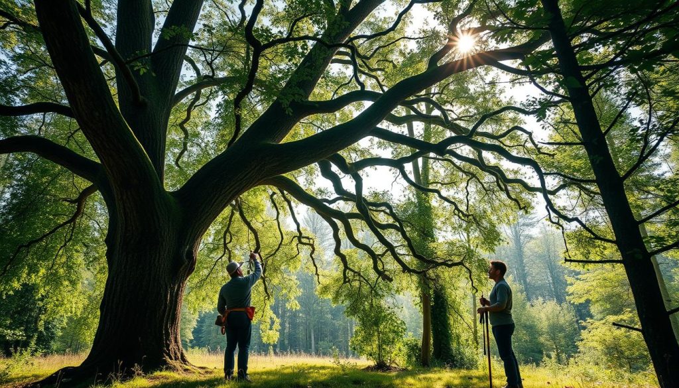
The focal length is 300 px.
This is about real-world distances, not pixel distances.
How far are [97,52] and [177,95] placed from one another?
1.79 metres

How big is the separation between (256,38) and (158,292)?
3817 mm

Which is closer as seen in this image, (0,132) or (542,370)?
(0,132)

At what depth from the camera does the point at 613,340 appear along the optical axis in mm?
13906

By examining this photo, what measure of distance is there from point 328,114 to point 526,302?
31.2 meters

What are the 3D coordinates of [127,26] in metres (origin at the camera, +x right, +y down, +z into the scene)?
(-4.19, -3.31, 5.91)

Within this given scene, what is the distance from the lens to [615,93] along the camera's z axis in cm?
346

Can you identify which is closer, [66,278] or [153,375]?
[153,375]

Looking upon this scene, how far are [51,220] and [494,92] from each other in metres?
11.6

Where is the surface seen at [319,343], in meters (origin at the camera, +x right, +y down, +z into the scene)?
(-2.47, 18.24, 36.53)

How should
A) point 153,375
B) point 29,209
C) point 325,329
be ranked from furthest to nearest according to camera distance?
point 325,329 → point 29,209 → point 153,375

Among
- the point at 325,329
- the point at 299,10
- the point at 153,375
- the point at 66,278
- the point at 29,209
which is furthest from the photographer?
the point at 325,329

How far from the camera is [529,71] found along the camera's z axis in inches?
100

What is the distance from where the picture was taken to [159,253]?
436 cm

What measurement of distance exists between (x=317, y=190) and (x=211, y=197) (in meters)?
3.76

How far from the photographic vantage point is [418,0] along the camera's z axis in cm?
483

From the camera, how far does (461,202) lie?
8859 millimetres

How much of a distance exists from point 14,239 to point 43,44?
15.0 ft

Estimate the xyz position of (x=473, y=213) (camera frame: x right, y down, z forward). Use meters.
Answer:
(3.71, 0.53, 8.26)

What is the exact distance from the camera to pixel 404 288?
340 inches

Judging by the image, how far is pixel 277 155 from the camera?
4.77m

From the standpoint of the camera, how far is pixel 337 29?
450 cm

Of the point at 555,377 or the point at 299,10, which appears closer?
the point at 299,10
